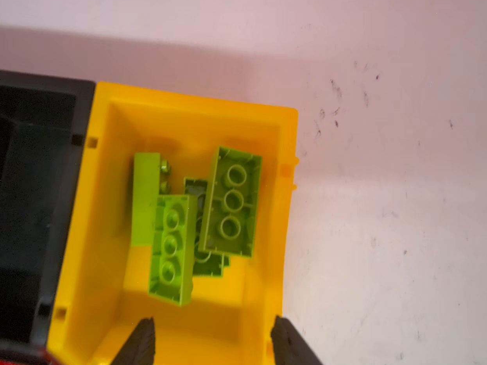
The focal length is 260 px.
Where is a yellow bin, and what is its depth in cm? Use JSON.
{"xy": [213, 353], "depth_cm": 19.3}
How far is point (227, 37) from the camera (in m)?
0.245
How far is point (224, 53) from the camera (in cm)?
24.3
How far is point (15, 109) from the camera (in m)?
0.198
